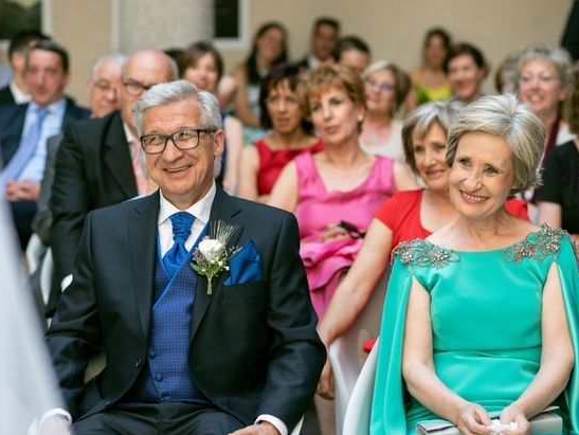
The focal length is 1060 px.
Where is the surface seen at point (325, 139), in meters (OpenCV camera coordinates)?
(0.18, -0.39, 5.36)

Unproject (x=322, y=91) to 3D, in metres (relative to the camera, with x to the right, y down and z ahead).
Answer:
(0.17, -0.64, 5.40)

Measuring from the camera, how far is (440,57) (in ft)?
33.3

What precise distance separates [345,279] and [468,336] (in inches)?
35.5

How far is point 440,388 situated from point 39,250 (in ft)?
9.84

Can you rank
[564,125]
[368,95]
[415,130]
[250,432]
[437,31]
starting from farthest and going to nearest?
[437,31], [368,95], [564,125], [415,130], [250,432]

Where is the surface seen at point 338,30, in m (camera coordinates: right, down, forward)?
(0.48, -1.84, 10.46)

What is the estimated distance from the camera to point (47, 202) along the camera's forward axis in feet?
18.0

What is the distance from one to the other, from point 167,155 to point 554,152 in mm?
2284

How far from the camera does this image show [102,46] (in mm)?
10894

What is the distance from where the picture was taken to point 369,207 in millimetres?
5187

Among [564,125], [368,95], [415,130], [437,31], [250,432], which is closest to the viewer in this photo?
[250,432]

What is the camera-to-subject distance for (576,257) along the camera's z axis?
11.3 feet

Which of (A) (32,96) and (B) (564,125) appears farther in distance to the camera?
(A) (32,96)

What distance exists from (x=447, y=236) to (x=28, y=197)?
3.57m

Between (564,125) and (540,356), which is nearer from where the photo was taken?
(540,356)

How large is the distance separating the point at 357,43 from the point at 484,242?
5.22 meters

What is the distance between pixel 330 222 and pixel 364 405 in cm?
187

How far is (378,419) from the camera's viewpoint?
337cm

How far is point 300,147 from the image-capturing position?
6290 millimetres

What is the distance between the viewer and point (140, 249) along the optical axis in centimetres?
355

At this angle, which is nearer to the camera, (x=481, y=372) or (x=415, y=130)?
(x=481, y=372)

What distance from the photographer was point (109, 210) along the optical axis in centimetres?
367
